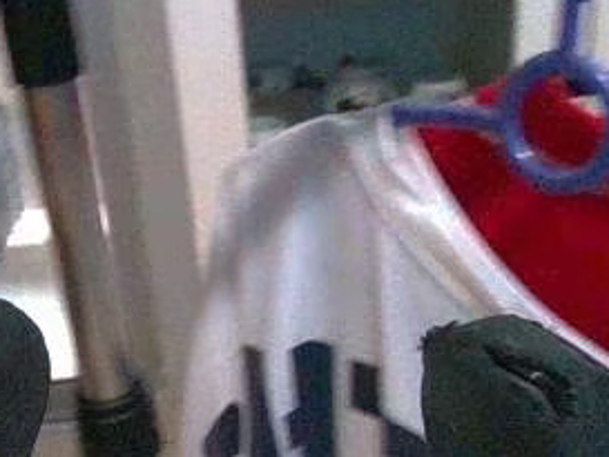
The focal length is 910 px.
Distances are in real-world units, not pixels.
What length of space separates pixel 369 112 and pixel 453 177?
0.064m

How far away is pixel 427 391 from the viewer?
104 millimetres

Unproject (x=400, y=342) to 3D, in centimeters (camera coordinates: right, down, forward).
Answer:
(3.6, 4.4, 35.6)

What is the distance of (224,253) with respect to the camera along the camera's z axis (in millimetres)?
408

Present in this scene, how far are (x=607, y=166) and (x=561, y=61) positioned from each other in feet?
0.109

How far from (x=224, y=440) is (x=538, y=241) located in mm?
179

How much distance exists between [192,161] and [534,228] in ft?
1.761

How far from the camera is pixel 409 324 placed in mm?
352

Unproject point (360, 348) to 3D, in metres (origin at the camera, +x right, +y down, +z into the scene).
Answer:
(0.022, 0.049, 0.376)

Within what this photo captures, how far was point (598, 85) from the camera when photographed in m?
0.277

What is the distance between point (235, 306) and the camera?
1.359 ft

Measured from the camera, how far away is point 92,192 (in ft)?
1.001

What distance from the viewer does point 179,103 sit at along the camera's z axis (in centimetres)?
83.9

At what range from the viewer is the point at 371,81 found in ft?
3.074

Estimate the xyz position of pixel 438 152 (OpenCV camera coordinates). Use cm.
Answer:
(5.4, -3.1, 39.4)

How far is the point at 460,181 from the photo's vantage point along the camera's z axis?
389mm

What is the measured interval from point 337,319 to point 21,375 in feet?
0.987
